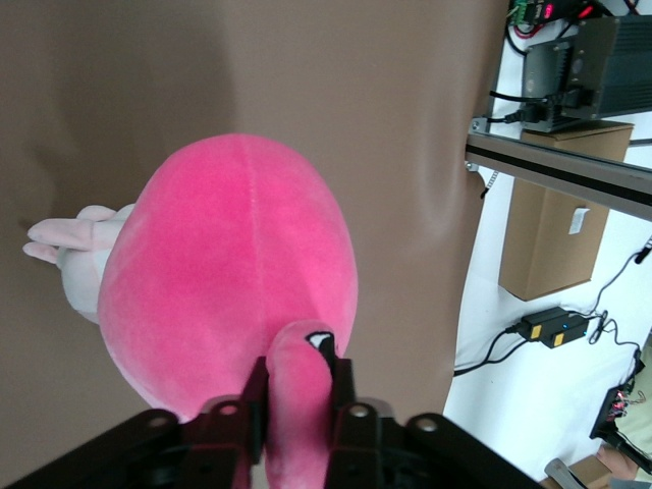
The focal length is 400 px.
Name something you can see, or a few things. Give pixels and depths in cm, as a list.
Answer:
- toy (230, 275): 17.5 cm

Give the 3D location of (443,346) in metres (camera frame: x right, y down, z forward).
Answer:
(0.214, 0.184, 0.738)

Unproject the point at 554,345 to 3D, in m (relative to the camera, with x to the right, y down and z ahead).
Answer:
(0.498, 0.214, 0.866)

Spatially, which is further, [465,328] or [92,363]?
[465,328]

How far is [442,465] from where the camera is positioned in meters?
0.096

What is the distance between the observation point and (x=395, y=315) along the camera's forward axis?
0.667m

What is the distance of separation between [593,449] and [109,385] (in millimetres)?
1327

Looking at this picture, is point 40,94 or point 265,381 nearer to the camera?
point 265,381

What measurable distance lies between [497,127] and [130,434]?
62.8cm

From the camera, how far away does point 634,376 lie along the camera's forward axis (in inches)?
42.56

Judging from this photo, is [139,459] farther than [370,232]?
No

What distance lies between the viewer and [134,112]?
42.1cm

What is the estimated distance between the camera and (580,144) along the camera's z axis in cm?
59.5

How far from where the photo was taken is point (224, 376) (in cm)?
16.5

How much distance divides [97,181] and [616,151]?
2.460 feet

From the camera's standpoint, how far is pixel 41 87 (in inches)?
15.18

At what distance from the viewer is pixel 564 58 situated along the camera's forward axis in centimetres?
53.7

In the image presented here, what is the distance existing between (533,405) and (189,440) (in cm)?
107.1
